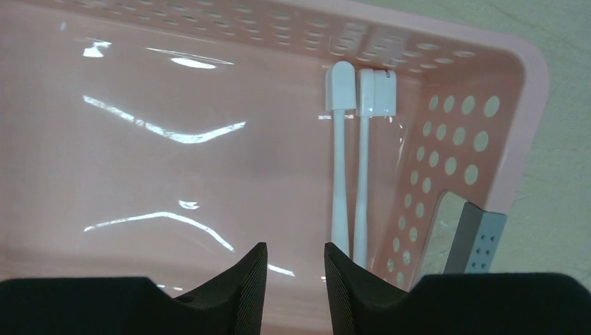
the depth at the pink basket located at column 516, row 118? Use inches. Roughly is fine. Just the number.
4
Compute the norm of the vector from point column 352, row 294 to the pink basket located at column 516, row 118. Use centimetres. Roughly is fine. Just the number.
9
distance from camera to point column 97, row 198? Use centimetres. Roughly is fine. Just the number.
20
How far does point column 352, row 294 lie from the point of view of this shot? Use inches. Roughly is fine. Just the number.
3
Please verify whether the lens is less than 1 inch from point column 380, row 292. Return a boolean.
False
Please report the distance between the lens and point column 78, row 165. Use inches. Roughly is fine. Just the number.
8
